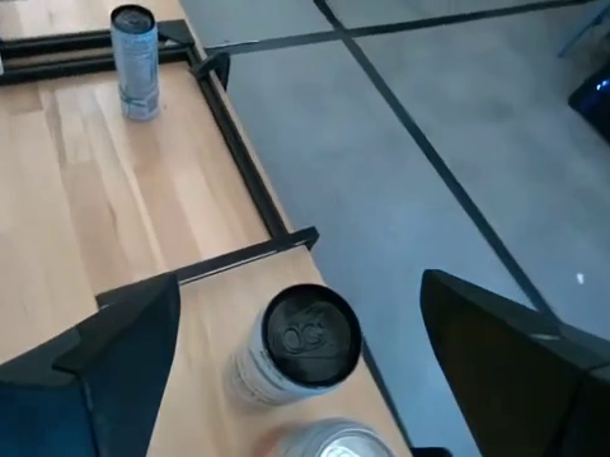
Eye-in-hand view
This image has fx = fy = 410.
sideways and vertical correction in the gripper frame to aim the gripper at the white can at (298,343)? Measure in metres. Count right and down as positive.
[0.008, 0.073]
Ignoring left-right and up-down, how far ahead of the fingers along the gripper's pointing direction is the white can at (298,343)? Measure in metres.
0.081
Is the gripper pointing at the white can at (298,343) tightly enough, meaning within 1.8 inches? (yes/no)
No
